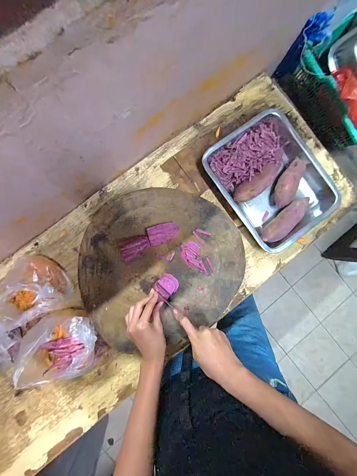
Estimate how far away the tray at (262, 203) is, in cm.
50.1
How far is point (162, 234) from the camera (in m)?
0.430
